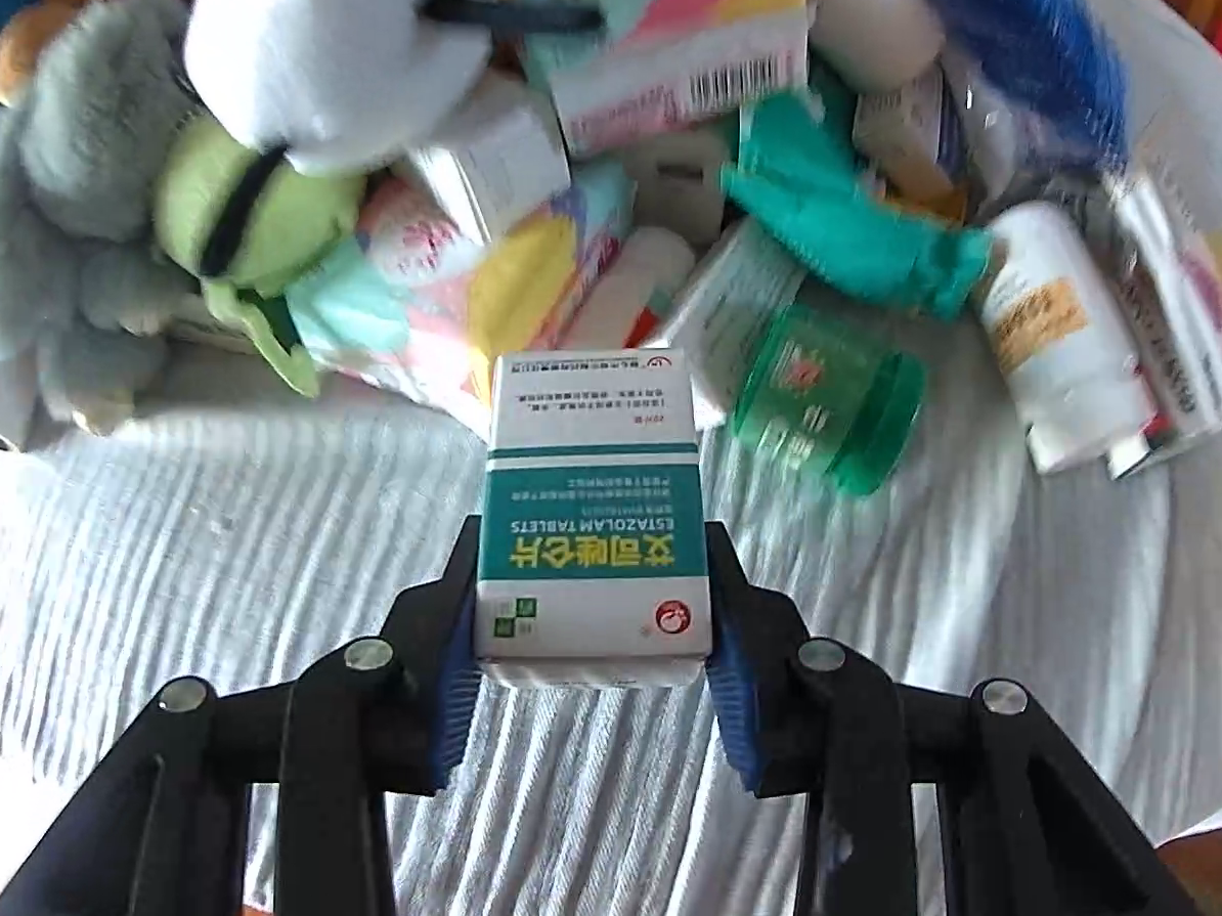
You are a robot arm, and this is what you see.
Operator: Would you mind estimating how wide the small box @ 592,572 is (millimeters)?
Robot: ~35 mm
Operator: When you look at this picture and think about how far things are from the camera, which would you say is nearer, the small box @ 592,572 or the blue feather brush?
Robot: The small box
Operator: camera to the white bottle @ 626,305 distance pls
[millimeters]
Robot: ~147 mm
